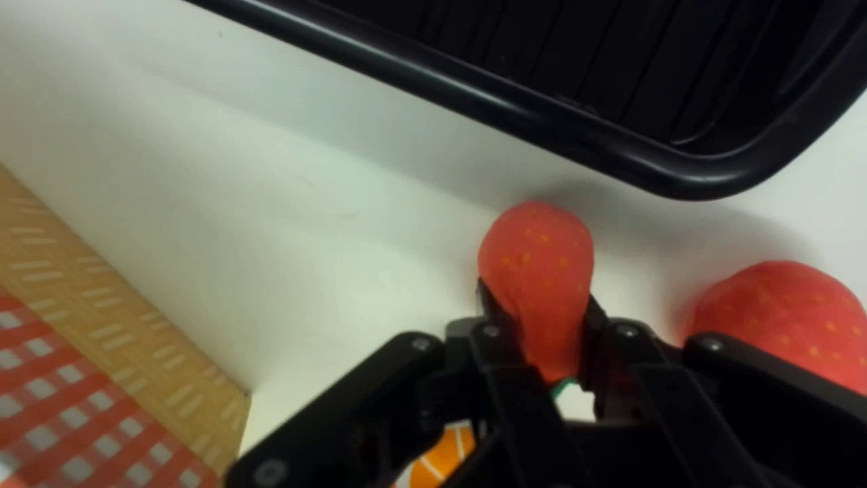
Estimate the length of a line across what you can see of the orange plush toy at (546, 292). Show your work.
True size ≈ 3.1 cm
Edge pixels: (485, 283), (587, 298)
Apparent size = sqrt((587 - 485)^2 + (298 - 283)^2) = 103 px
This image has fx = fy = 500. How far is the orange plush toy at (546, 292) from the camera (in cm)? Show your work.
Distance = focal length * true size / apparent size = 500 * 3.1 / 103 = 15.0 cm
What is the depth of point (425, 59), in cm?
14.9
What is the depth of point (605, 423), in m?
0.097
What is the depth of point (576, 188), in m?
0.181
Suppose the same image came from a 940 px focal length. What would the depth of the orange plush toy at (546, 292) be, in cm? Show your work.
Distance = focal length * true size / apparent size = 940 * 3.1 / 103 = 28.3 cm
